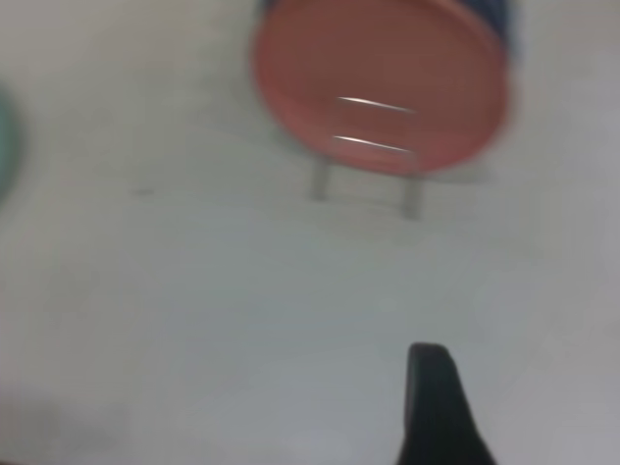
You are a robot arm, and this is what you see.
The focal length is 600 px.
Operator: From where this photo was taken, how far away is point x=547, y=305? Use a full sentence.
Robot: Seen from the camera, point x=547, y=305 lies at a depth of 19.5 inches.
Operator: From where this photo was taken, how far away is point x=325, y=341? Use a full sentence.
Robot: Seen from the camera, point x=325, y=341 lies at a depth of 19.2 inches.
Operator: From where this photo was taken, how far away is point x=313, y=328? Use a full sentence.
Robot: Seen from the camera, point x=313, y=328 lies at a depth of 19.4 inches.
